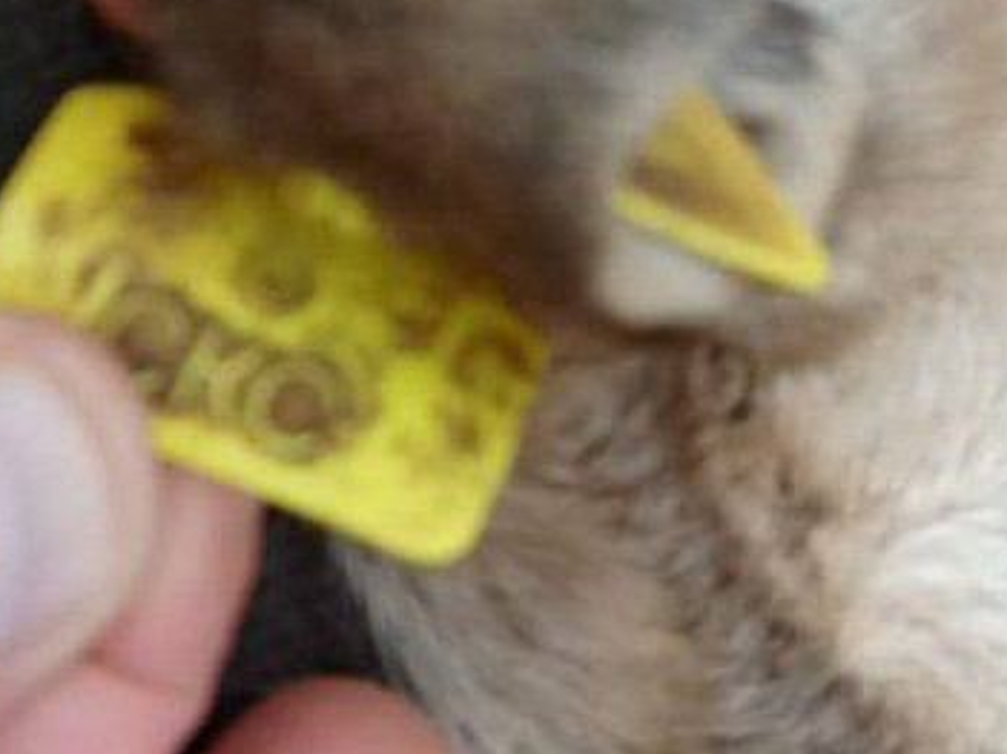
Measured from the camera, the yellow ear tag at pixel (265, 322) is 29 centimetres away.
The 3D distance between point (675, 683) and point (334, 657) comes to 3 centimetres.
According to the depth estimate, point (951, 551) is 34 centimetres from the camera.
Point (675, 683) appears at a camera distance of 33 centimetres.
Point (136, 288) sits 29 centimetres from the camera.
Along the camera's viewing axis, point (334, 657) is 33 centimetres out.
